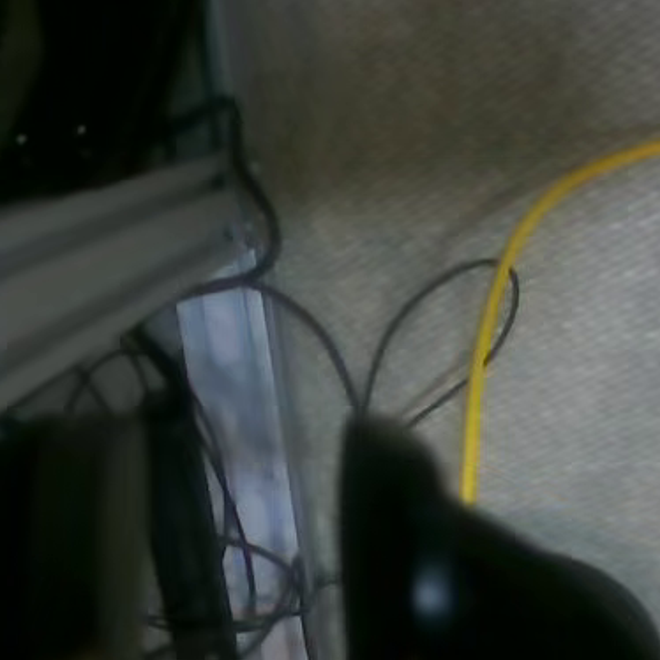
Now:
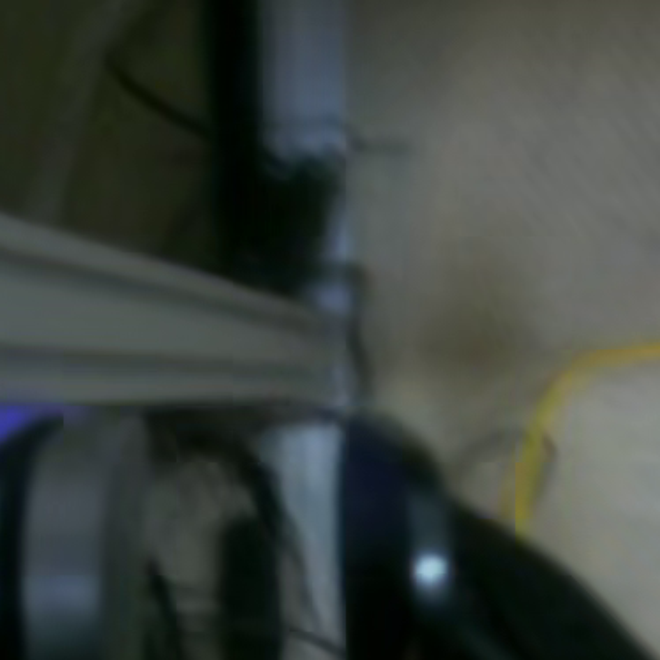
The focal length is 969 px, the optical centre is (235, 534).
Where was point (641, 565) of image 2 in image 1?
[637, 404]
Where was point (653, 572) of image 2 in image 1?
[652, 410]
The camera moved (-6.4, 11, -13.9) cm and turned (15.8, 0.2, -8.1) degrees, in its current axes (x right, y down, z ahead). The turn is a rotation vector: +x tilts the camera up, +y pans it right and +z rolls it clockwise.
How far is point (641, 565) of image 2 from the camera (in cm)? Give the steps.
In image 1: (637, 404)
Lens distortion: small
With the camera's turn undone = (637, 404) rotated by (-15.8, -0.2, 8.1) degrees = (632, 731)
Parallax in y = 731 − 565 = 166 px
Pixels from centre = 731 − 534 = 197 px
Depth = (focal length × move down − pixels from centre × move ahead) / parallax = (969 × 11 − 197 × (-13.9)) / 166 = (10659 − (-2738.3)) / 166 = 13397.3 / 166 = 80.7 cm
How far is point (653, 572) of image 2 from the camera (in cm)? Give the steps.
In image 1: (652, 410)
Lens distortion: small
With the camera's turn undone = (652, 410) rotated by (-15.8, -0.2, 8.1) degrees = (647, 739)
Parallax in y = 739 − 572 = 167 px
Pixels from centre = 739 − 534 = 205 px
Depth = (focal length × move down − pixels from centre × move ahead) / parallax = (969 × 11 − 205 × (-13.9)) / 167 = (10659 − (-2849.5)) / 167 = 13508.5 / 167 = 80.9 cm
